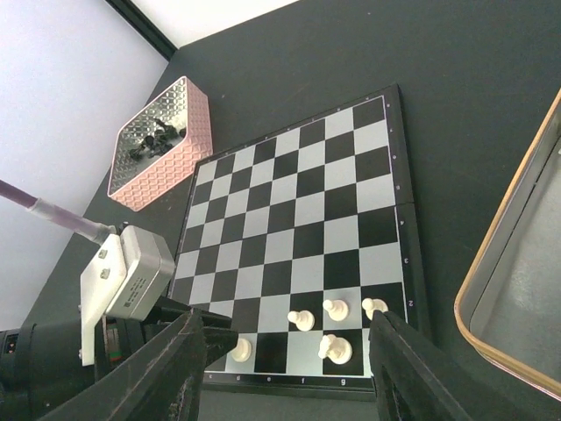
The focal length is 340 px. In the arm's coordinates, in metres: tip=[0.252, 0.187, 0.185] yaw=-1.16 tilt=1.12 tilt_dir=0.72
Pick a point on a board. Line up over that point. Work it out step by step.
Board: at (301, 221)
Going straight down, the gripper lands at: (429, 389)
Gap right in the image ≈ -0.082 m
Gap up in the image ≈ 0.147 m
Image right, in the arm's axes = (cos(yaw), sin(yaw)) = (cos(-1.16), sin(-1.16)) = (0.399, -0.917)
Image up, in the arm's axes = (-sin(yaw), cos(yaw)) = (0.917, 0.399)
Move = gap right × image right + gap up × image up = -0.082 × (0.399, -0.917) + 0.147 × (0.917, 0.399) = (0.102, 0.134) m
Goal = tip + move = (0.252, 0.187) + (0.102, 0.134) = (0.354, 0.321) m
Length of the move = √(0.102² + 0.134²) = 0.168 m
Lined up to begin with (within 0.02 m)? 0.168 ≥ 0.02, so no
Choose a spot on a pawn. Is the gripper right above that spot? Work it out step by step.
Pawn: at (304, 320)
Going straight down, the gripper lands at: (429, 389)
Gap right in the image ≈ -0.079 m
Gap up in the image ≈ 0.052 m
Image right, in the arm's axes = (cos(yaw), sin(yaw)) = (cos(-1.16), sin(-1.16)) = (0.399, -0.917)
Image up, in the arm's axes = (-sin(yaw), cos(yaw)) = (0.917, 0.399)
Move = gap right × image right + gap up × image up = -0.079 × (0.399, -0.917) + 0.052 × (0.917, 0.399) = (0.016, 0.093) m
Goal = tip + move = (0.252, 0.187) + (0.016, 0.093) = (0.268, 0.280) m
Length of the move = √(0.016² + 0.093²) = 0.094 m
Lined up (within 0.02 m)? 0.094 ≥ 0.02, so no
